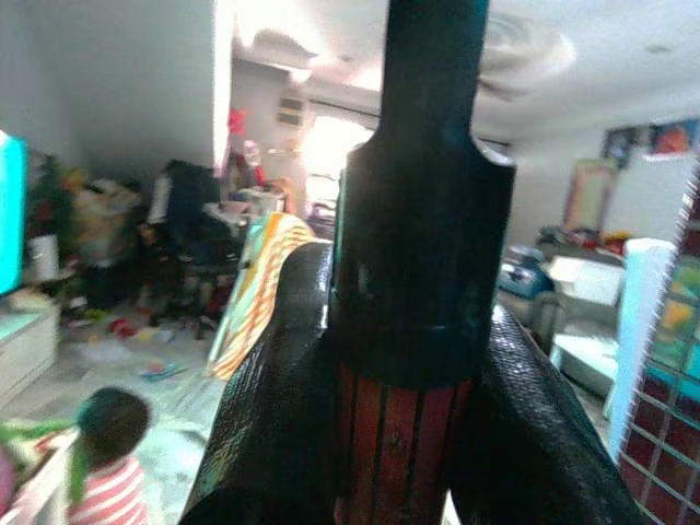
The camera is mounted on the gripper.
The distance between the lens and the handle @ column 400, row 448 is 64 millimetres.
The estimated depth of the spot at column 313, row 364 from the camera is 61 millimetres.
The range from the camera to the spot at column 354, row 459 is 67 millimetres.
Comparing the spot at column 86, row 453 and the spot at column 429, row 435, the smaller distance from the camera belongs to the spot at column 429, row 435.
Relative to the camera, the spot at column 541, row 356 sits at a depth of 65 millimetres.
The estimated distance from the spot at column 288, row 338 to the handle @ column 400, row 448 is 23 millimetres.
